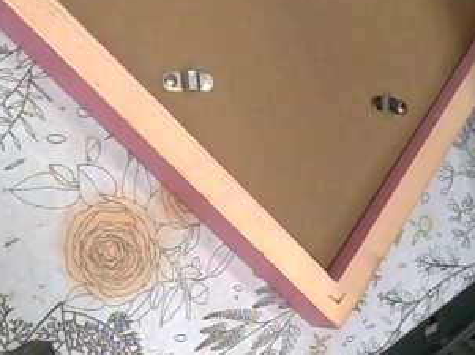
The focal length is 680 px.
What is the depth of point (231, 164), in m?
0.288
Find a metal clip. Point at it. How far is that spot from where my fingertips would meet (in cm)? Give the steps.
Where the fingertips would meet: at (256, 348), depth ≈ 14.9 cm
Metal clip: at (191, 81), depth ≈ 27.9 cm
Forward = object depth - fingertip depth = 27.9 - 14.9 = 13.0 cm
Right of the fingertips ≈ -2.9 cm
Down from the fingertips ≈ -9.3 cm
Straight-line distance = sqrt(forward^2 + right^2 + down^2) = sqrt(13.0^2 + (-2.9)^2 + (-9.3)^2) = 16.2 cm
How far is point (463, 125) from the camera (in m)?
0.380
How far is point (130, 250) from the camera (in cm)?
27.1
